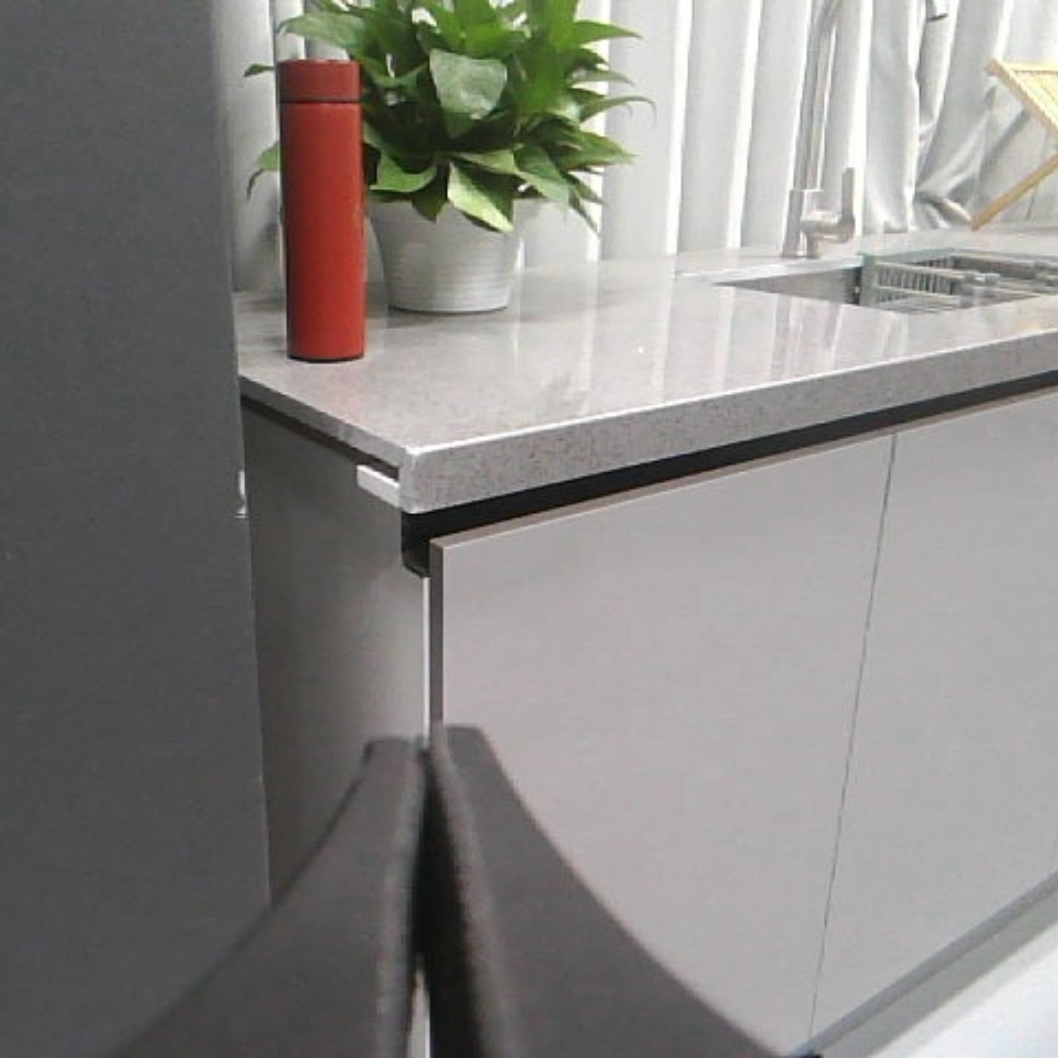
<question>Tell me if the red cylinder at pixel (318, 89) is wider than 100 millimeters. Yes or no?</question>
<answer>No.</answer>
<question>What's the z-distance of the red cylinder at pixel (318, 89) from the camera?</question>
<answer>Estimated at 851 millimeters.</answer>
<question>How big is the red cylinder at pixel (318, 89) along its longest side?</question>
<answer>I'd say 236 millimeters.</answer>
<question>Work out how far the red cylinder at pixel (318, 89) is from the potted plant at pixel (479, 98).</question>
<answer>Around 193 millimeters.</answer>
